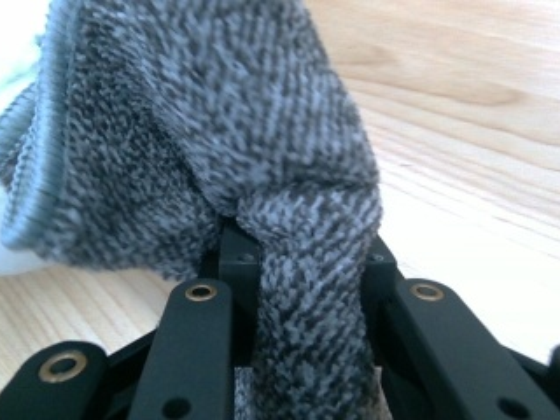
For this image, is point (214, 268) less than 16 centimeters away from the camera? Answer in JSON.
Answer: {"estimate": true}
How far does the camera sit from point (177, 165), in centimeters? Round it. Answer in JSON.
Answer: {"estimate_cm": 9}
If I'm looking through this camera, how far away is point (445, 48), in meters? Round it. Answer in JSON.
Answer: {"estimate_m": 0.15}
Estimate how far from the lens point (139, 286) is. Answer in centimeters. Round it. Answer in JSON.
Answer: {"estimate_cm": 15}
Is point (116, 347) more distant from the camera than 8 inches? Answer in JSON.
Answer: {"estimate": false}
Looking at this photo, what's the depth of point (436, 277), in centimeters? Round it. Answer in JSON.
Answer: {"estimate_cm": 12}
